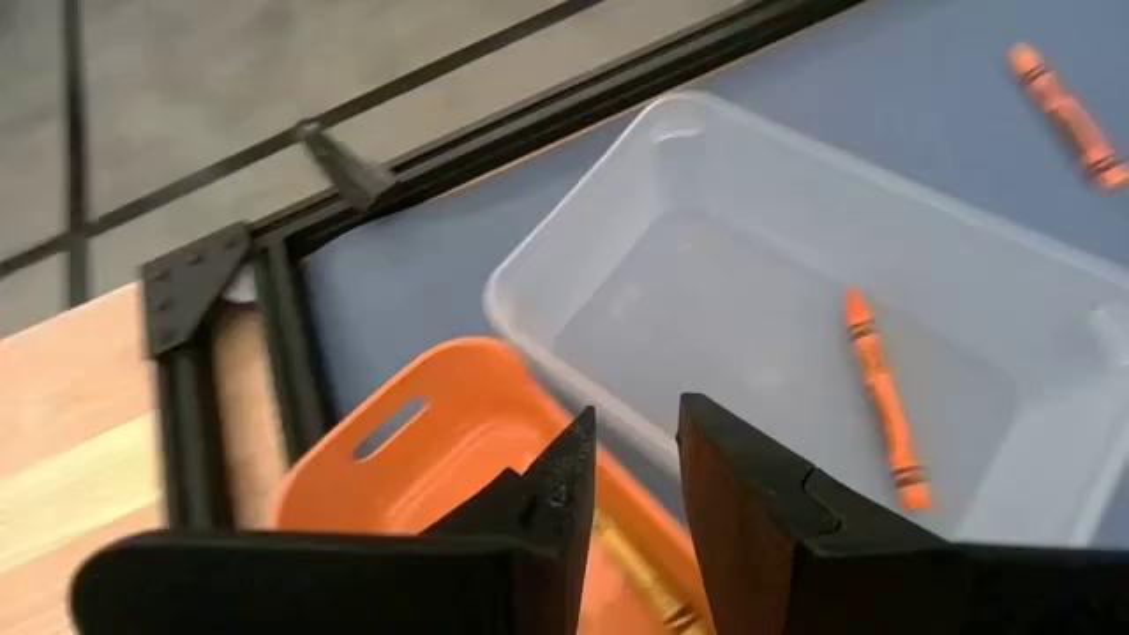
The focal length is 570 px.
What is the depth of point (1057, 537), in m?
0.20
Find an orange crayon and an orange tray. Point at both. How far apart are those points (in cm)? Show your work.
Orange crayon: at (907, 470), depth ≈ 21.5 cm
Orange tray: at (487, 422), depth ≈ 24.3 cm
Difference across the image ≈ 16.3 cm
Depth difference = 24.3 − 21.5 = 2.8 cm
Distance = √(difference across the image² + depth difference²) = √(16.3² + 2.8²) = 16.5 cm
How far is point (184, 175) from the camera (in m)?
1.59
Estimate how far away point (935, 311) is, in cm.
22.9
